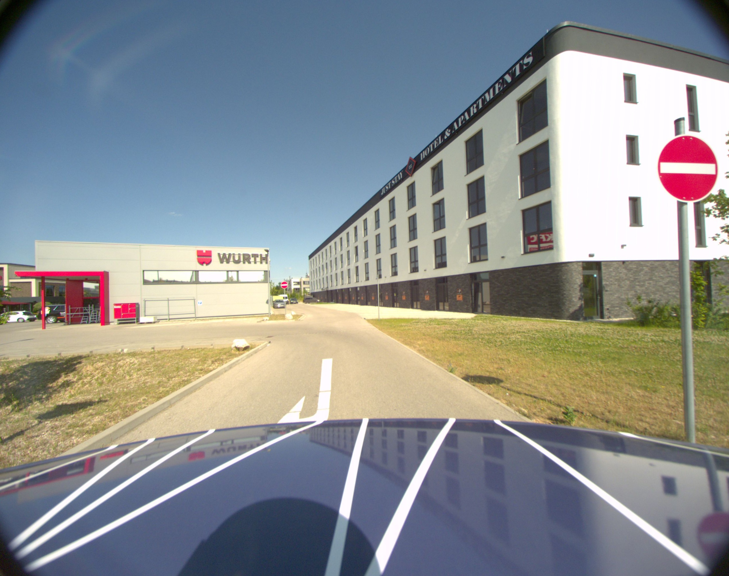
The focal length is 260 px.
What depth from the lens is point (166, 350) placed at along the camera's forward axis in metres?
9.68

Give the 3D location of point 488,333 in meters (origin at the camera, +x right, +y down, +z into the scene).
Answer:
(4.69, 1.64, 9.83)

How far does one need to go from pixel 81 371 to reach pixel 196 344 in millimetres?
3587

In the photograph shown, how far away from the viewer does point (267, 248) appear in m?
25.2

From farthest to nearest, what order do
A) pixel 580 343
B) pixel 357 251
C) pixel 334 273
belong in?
pixel 334 273 > pixel 357 251 > pixel 580 343

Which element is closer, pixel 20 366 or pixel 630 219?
pixel 20 366

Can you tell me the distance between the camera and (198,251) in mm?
23070

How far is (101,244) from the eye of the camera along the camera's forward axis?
20.7m

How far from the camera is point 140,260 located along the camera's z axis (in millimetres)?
21638

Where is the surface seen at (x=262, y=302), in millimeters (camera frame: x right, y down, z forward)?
(-10158, 1165, 25053)

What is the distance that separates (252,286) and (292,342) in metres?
16.4

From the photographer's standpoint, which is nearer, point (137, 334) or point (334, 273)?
point (137, 334)

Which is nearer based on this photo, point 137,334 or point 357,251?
point 137,334

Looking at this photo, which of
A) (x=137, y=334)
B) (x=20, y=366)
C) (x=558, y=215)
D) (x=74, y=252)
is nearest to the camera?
(x=20, y=366)

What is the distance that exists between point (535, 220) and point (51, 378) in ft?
69.6

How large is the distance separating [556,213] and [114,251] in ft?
103

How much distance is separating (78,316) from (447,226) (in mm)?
33764

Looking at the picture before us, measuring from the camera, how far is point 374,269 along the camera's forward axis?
34143mm

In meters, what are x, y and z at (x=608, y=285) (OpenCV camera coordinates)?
(11.91, -0.26, 12.57)

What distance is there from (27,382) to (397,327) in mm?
13155

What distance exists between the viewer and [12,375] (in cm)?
808

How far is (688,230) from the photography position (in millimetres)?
13652

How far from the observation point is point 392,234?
98.2 ft
